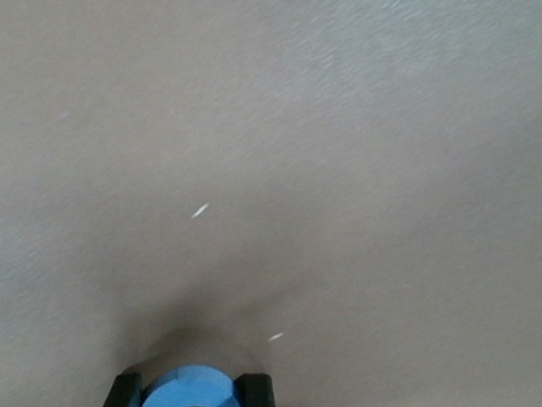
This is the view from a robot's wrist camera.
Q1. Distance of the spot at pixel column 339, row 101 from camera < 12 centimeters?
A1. No.

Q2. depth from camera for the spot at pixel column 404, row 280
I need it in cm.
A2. 15.5 centimeters.

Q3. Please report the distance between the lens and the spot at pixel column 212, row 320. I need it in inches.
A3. 6.0 inches.

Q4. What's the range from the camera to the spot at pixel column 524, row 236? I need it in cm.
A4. 15.6 centimeters.

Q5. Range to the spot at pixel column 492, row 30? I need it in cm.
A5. 15.0 centimeters.

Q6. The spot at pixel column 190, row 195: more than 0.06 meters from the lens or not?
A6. Yes.

